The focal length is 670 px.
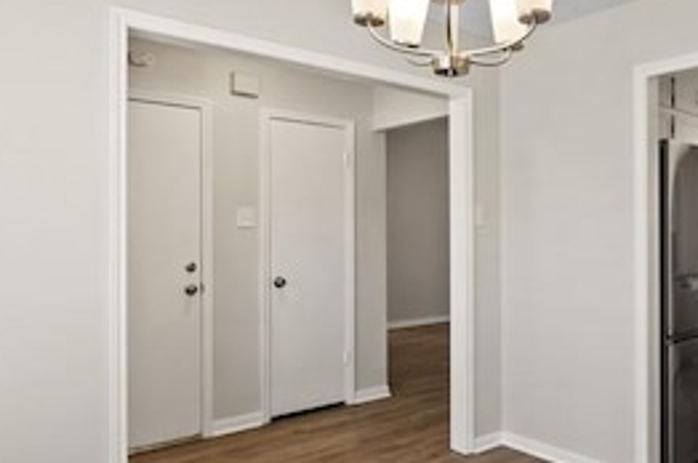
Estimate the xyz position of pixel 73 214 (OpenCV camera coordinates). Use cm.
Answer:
(-97, -6, 258)

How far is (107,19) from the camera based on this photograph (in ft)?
8.77

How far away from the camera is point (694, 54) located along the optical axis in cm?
297

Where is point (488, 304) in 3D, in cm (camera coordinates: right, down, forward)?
(87, 44, 394)

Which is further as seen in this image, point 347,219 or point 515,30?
point 347,219

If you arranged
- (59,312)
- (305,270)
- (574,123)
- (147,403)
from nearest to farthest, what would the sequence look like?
(59,312), (574,123), (147,403), (305,270)

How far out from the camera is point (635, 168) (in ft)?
10.6

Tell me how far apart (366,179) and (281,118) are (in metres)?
0.86

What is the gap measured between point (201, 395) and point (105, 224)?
2.04 m

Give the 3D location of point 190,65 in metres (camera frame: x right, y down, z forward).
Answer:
(-0.95, -1.04, 4.39)

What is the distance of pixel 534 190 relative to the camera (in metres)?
3.78

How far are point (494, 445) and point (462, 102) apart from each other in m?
2.06

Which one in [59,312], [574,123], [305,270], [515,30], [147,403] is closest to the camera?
[515,30]

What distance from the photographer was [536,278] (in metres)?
3.77

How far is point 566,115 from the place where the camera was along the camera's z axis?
3596mm

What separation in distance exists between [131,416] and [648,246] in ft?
10.1

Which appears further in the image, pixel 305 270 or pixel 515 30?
pixel 305 270

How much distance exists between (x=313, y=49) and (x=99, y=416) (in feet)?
5.94

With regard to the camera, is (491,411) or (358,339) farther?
(358,339)

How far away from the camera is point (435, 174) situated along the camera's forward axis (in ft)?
30.9

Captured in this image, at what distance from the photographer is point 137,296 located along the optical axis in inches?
164

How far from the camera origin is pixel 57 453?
2.54m

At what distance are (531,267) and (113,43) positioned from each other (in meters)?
2.43
